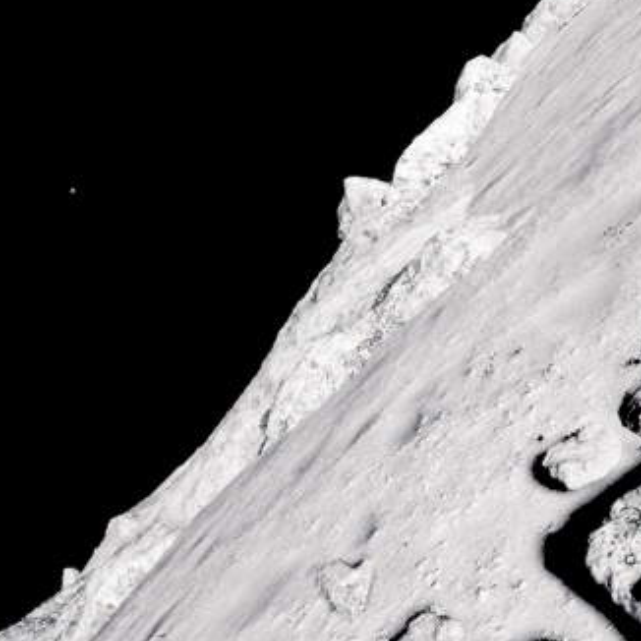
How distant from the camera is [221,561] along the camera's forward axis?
808cm

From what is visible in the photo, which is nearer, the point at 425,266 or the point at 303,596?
the point at 303,596

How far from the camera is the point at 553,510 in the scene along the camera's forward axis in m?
4.36

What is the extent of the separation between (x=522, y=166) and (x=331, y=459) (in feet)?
26.4

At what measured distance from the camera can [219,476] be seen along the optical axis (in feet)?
40.5

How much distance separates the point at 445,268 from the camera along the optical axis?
1007 centimetres

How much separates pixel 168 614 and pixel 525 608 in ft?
19.0

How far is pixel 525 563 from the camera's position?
13.6 ft

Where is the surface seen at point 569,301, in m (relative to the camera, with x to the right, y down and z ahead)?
(2.52, -0.18, 6.59)

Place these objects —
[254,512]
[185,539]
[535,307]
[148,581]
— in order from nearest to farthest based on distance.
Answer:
1. [535,307]
2. [254,512]
3. [148,581]
4. [185,539]

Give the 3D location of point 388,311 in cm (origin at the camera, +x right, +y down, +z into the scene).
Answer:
(113, -13, 1078)

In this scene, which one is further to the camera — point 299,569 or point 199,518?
point 199,518

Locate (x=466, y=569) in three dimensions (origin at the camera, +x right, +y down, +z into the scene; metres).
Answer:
(1.03, 1.77, 4.45)

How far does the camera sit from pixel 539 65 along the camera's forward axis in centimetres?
2295

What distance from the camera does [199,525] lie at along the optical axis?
10.8 m

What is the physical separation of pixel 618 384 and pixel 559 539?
1.48 m

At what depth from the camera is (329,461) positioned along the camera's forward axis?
777cm

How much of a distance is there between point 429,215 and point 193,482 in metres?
8.34

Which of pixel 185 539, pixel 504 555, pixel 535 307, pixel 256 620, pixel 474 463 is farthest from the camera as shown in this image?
pixel 185 539

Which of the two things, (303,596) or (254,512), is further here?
(254,512)

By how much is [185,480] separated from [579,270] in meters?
10.1

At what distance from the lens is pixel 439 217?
14.4 meters

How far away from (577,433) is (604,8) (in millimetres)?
21685
